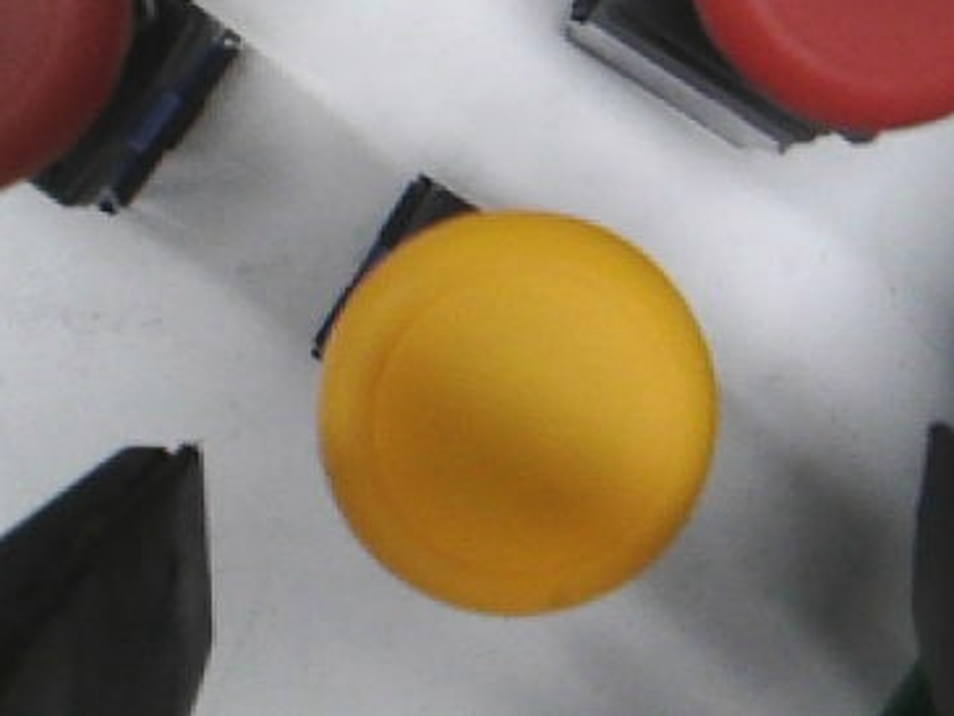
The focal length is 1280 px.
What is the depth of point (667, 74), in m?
0.173
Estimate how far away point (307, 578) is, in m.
0.193
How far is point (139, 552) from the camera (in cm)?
9.8
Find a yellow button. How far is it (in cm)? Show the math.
Position in the image: (516, 372)
Endpoints: (518, 212), (518, 612)
Apparent size = 612 - 212 = 400 px
Actual size ≈ 3.8 cm
Distance = focal length * actual size / apparent size = 1280 * 3.8 / 400 = 12.2 cm
